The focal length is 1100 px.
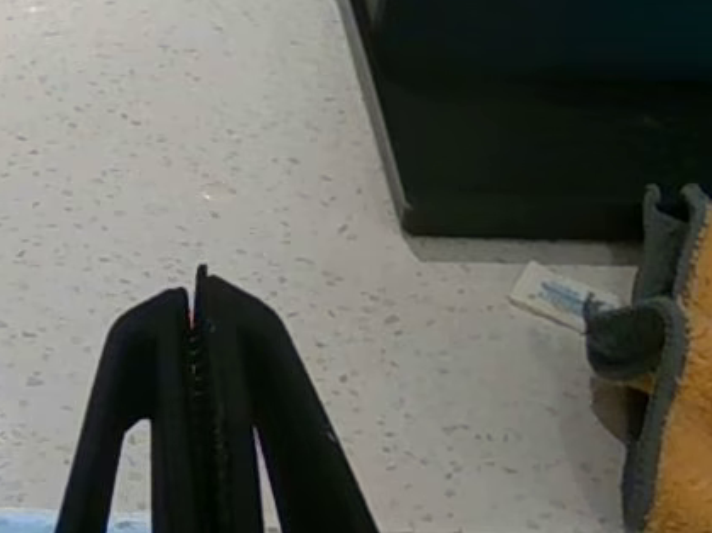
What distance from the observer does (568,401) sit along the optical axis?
1.132ft

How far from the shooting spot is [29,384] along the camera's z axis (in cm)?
30.7

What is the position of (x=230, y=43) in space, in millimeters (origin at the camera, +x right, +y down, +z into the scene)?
(-53, -91, 461)

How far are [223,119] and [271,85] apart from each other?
0.032m

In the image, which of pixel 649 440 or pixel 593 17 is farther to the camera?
pixel 593 17

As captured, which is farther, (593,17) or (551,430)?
(593,17)

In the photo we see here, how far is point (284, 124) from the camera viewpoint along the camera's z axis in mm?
426

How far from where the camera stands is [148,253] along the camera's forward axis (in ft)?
1.176

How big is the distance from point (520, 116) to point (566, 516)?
7.21 inches

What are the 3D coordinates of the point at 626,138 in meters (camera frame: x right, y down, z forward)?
(0.097, -0.047, 0.451)

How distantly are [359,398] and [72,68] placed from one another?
0.193 metres

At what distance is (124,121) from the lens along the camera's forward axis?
0.410 metres

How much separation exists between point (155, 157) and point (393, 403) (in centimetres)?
13.3

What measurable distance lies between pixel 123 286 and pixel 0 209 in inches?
2.20

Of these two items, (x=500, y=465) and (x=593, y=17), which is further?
(x=593, y=17)

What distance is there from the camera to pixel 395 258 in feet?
1.243

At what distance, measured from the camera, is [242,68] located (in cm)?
44.9

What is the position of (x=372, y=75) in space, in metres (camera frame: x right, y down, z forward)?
(0.004, -0.072, 0.437)

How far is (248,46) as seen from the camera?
463 millimetres

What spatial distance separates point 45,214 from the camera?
36.4 cm
